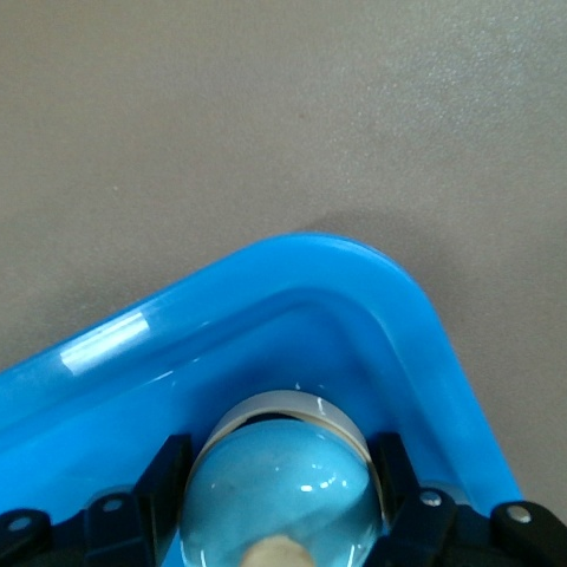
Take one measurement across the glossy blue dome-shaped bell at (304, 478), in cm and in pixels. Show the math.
Physical size ≈ 5.3 cm
Opposite edges: (189, 478), (377, 478)
Apparent size = 377 - 189 = 188 px
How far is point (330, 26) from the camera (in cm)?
13.7
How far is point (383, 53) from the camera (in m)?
0.137
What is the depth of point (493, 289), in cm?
14.6
